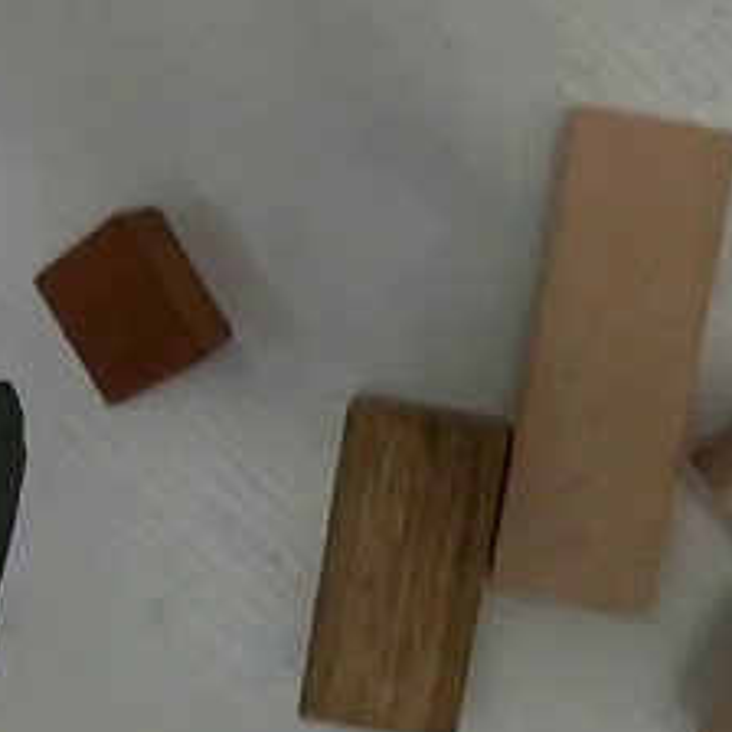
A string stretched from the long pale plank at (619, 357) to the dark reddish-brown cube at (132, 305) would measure 8.7 cm.
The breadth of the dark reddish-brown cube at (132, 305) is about 2.9 cm.
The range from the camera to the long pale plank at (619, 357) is 22.8 cm.
